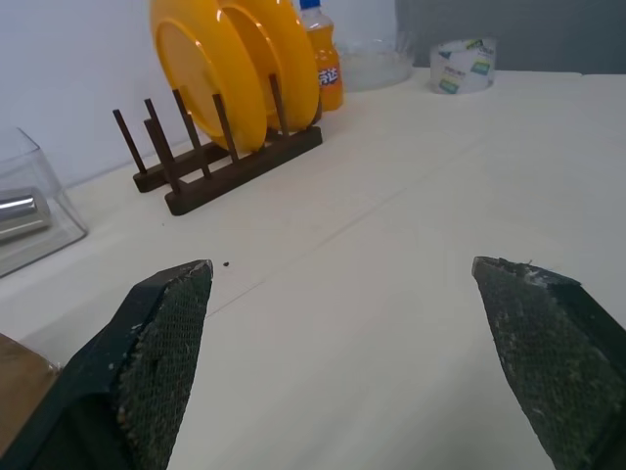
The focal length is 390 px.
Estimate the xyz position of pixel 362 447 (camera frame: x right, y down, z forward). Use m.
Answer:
(0.021, 0.087, 0.158)

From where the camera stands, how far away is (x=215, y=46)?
0.346 metres

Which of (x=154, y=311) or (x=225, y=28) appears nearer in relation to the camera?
(x=154, y=311)

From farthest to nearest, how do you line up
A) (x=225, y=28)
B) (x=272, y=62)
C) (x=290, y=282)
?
(x=272, y=62) → (x=225, y=28) → (x=290, y=282)

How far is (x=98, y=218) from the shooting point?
16.24 inches

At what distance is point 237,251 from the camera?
308mm

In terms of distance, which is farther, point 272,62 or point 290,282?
point 272,62

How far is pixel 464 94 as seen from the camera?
552mm

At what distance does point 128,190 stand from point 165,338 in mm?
449

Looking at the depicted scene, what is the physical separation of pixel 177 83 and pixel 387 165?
267mm

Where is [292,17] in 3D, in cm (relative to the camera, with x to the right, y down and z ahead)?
(-1.9, -21.5, 37.5)

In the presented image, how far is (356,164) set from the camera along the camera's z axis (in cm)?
41.4

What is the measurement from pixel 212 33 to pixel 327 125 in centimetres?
22.5

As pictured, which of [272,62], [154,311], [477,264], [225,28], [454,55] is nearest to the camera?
[154,311]

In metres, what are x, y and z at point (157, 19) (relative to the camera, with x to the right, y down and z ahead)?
(-0.158, -0.223, 0.391)

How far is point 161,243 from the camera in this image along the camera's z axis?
1.132 feet

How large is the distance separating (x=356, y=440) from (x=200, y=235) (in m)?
0.233

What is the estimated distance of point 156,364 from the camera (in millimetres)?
67

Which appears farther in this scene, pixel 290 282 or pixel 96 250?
pixel 96 250

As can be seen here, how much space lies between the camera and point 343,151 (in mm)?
449

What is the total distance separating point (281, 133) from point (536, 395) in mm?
447

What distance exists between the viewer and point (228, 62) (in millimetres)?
352

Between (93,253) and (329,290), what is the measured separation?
0.236 metres
